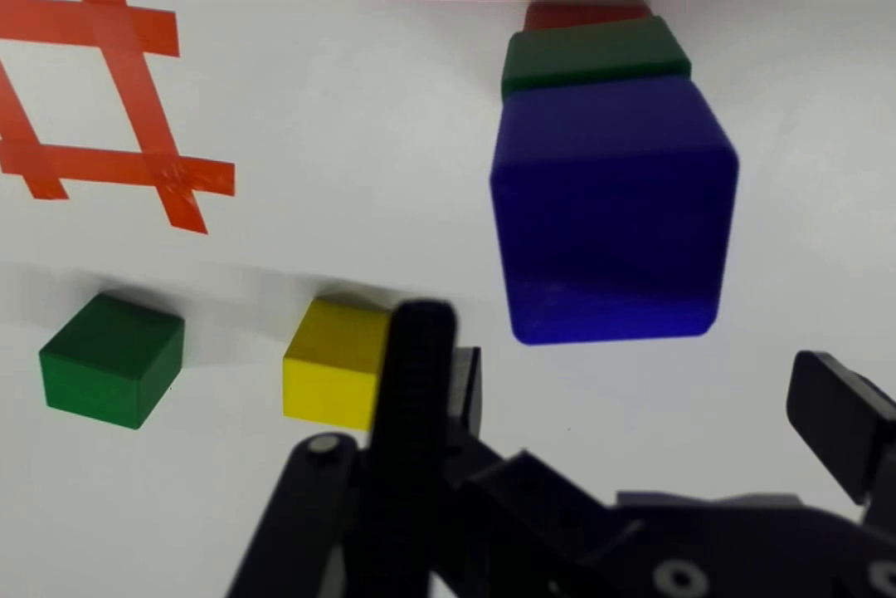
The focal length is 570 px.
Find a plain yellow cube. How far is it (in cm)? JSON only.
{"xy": [333, 358], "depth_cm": 30.0}
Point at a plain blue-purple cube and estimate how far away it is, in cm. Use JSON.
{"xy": [614, 177], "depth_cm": 11.3}
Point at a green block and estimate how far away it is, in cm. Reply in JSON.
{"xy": [112, 354], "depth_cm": 31.2}
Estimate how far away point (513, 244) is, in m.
0.124
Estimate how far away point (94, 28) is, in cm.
24.1
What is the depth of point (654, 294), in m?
0.131
